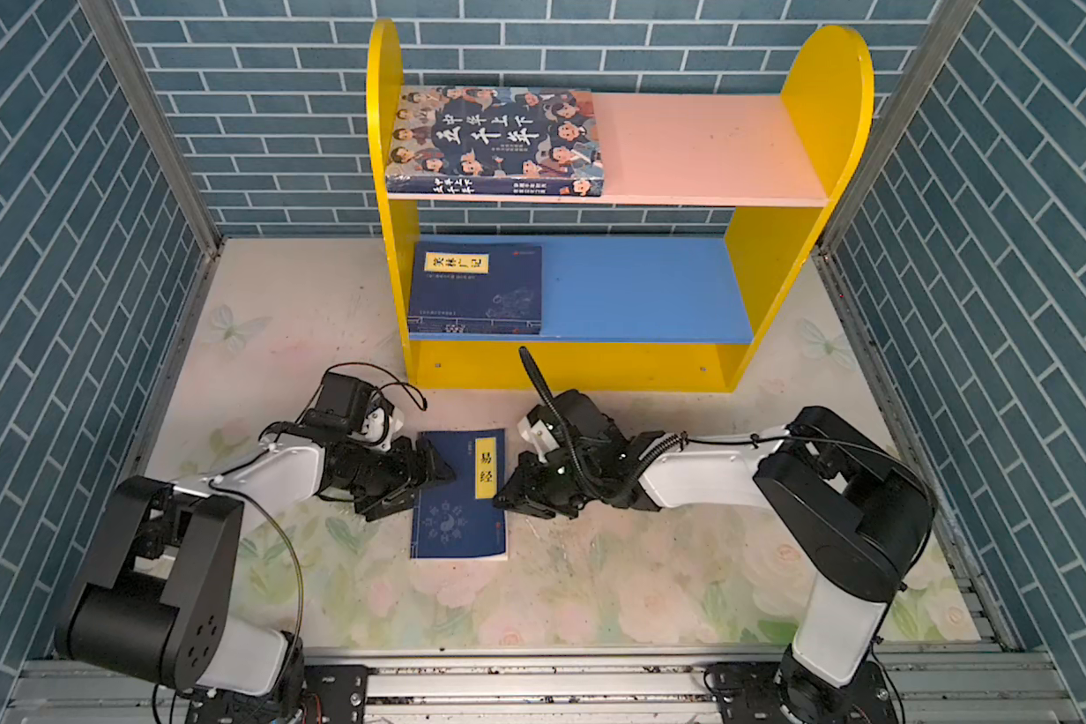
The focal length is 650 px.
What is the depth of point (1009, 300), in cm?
83.6
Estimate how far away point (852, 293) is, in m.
1.222
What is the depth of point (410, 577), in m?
0.850
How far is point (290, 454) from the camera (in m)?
0.621
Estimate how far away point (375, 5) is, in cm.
94.0
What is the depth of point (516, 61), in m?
1.006
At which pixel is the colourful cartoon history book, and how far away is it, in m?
(447, 140), 0.736 m
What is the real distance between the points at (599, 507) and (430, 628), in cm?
27.2
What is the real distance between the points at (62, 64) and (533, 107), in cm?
63.6
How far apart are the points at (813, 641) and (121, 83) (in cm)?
116.6
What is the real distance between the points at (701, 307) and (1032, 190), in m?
0.420
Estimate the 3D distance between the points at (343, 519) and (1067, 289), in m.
0.941
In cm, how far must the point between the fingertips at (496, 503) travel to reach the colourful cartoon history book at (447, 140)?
49.3
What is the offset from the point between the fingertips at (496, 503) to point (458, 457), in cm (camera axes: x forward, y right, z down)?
6.0, -5.6, -5.0
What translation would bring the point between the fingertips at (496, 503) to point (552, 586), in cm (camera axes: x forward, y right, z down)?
-5.6, 7.2, 8.9
